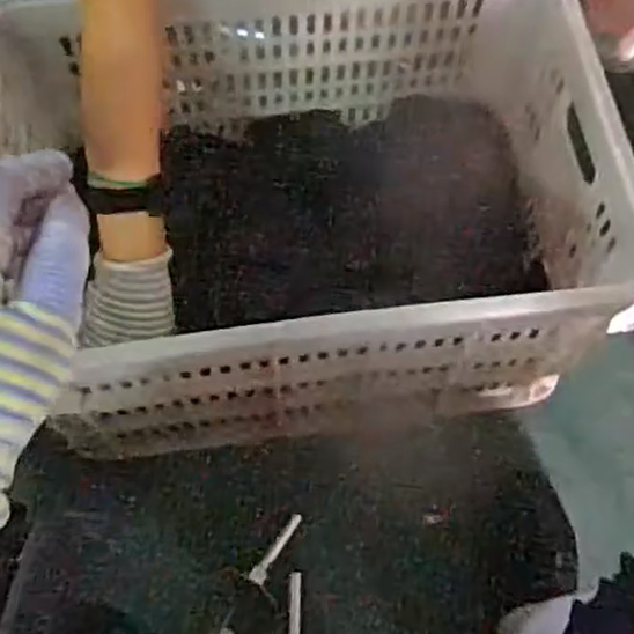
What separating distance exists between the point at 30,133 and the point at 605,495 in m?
0.680

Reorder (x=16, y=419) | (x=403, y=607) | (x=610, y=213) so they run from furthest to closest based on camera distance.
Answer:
(x=403, y=607) → (x=610, y=213) → (x=16, y=419)

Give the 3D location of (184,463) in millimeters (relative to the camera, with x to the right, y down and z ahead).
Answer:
(-129, 142, 818)

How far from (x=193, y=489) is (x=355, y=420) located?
0.579ft

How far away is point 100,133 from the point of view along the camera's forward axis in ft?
2.345

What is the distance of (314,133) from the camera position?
95.7 centimetres

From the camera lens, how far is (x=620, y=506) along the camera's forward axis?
872mm

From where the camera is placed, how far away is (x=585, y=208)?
74.9 centimetres

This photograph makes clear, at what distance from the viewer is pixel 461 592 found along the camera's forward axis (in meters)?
0.808

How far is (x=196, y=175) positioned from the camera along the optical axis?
0.923 meters

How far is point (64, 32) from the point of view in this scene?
770 mm

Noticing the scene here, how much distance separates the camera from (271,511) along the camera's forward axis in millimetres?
833

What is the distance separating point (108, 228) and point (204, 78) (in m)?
0.208

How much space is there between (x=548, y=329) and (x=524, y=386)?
0.177 metres

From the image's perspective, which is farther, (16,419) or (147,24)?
(147,24)

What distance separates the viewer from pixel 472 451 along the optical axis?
33.37 inches

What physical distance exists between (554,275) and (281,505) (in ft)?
1.183

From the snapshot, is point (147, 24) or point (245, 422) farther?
point (245, 422)

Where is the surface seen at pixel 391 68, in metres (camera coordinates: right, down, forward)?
(0.080, -0.267, 0.887)

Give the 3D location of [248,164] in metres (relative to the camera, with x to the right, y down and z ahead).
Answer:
(-0.078, -0.173, 0.943)

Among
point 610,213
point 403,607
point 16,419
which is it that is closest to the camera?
point 16,419

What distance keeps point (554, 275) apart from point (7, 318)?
65.8cm

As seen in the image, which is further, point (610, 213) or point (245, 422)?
point (245, 422)
